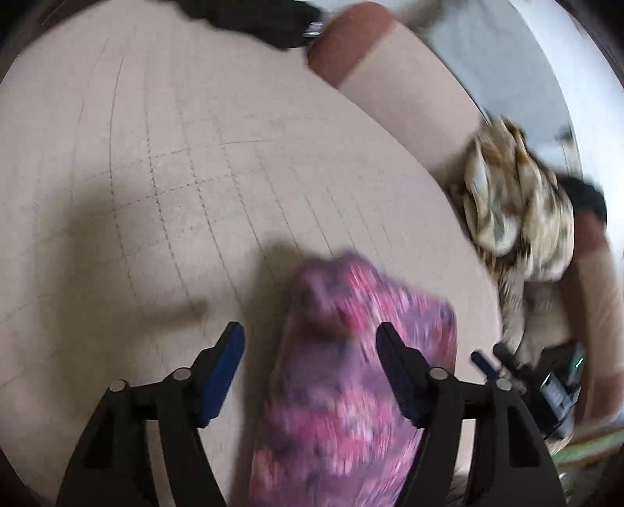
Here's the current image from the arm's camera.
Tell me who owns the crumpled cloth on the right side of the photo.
Can't tell from the photo.
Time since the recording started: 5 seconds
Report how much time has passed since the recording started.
5 seconds have passed since the recording started.
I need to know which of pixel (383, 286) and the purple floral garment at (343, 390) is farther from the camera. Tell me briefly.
I'd go with pixel (383, 286).
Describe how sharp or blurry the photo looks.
The photo is soft and blurry in places, especially toward the background on the right.
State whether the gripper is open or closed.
It is open.
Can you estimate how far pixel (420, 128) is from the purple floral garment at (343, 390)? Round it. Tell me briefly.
I get 58 centimeters.
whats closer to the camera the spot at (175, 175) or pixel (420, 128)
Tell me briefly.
the spot at (175, 175)
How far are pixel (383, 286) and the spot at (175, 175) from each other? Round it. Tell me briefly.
About 19 centimeters, straight-line.
